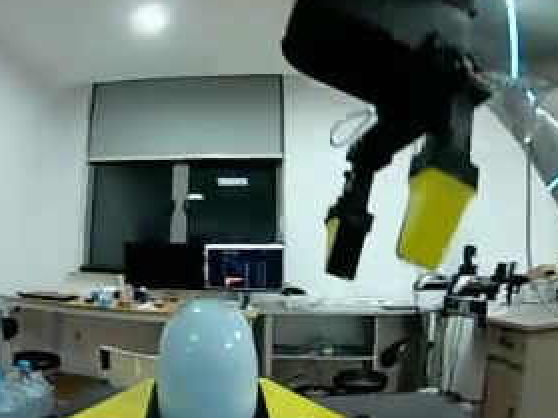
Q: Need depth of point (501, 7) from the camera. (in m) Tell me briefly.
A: 0.31 meters or so.
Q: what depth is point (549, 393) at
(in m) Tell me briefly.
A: Close to 1.50 meters.
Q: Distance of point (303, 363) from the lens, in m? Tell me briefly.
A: Looks like 2.65 meters.
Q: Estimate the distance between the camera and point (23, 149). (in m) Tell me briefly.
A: Estimated at 2.63 meters.
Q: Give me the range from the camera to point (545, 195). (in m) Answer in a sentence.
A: It's 2.99 meters away.
